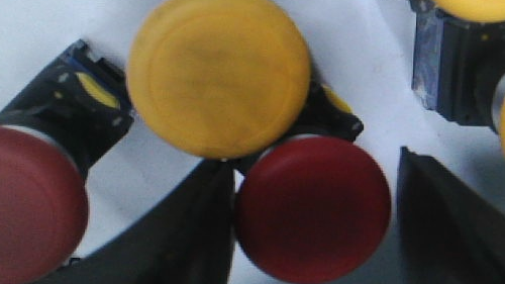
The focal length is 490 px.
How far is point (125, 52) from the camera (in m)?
0.173
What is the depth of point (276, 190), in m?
0.113
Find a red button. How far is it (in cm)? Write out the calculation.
Pixel: (313, 201)
Edges: (235, 210), (390, 210)
Apparent size = 390 - 235 = 155 px
True size ≈ 3.7 cm
Distance = focal length * true size / apparent size = 490 * 3.7 / 155 = 11.7 cm
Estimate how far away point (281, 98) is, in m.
0.107
